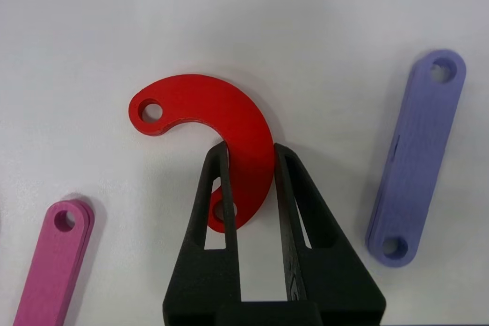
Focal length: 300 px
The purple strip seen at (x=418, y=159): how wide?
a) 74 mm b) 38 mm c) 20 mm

c)

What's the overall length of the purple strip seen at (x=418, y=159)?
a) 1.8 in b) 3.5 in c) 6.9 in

b)

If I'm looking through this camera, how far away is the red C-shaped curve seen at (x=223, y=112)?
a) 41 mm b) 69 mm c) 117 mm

c)

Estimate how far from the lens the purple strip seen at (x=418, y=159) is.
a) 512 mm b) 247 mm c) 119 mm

c)

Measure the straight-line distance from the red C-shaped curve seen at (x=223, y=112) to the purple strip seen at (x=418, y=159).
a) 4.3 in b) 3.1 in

b)

